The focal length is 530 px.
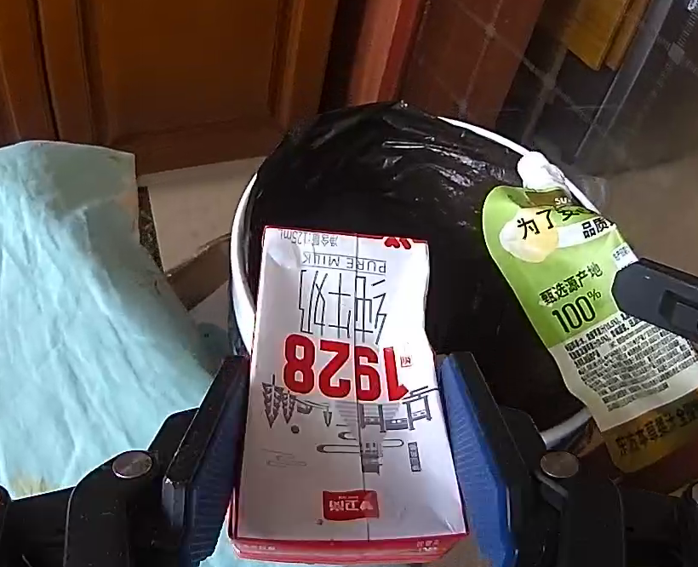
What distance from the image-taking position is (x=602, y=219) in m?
0.176

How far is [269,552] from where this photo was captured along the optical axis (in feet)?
0.316

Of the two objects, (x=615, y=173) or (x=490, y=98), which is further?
(x=490, y=98)

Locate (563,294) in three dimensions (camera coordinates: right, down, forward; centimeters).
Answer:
(7.6, 0.5, 17.6)

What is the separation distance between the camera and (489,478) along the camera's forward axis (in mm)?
81

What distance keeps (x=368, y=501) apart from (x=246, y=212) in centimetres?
16.0

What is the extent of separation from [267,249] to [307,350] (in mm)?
30

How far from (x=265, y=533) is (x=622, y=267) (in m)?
0.140

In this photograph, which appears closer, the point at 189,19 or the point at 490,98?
the point at 490,98

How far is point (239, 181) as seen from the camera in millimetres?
955

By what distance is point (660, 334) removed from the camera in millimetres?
157

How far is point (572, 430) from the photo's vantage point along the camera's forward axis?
0.638 ft

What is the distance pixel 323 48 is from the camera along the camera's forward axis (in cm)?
79.7

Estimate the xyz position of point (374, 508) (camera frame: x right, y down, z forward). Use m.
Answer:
(0.005, 0.045, 0.098)

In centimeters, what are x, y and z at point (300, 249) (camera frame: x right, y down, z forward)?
(-1.3, -0.9, 13.5)

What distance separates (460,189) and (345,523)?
9.76 inches

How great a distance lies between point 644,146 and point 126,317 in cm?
42.4

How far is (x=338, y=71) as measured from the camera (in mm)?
893

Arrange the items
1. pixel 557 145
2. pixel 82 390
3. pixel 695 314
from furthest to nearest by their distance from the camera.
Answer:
pixel 557 145 → pixel 82 390 → pixel 695 314

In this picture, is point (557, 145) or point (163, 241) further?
point (163, 241)

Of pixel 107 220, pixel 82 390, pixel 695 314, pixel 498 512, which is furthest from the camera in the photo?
pixel 107 220

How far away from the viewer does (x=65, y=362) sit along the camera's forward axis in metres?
0.204

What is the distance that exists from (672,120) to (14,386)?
486mm
